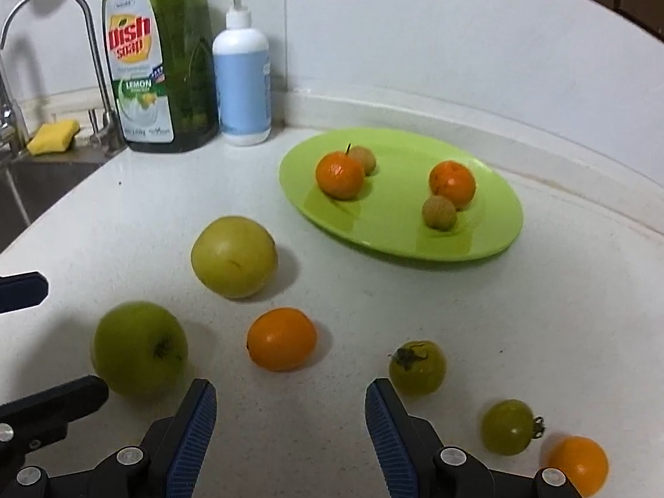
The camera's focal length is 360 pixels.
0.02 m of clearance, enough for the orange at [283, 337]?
no
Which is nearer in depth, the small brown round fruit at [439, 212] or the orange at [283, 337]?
the orange
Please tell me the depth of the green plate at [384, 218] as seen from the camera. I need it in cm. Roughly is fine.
28 cm
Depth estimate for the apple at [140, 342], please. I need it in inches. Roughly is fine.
6 in
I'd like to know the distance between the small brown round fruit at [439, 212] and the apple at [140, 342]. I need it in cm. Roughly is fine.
22 cm
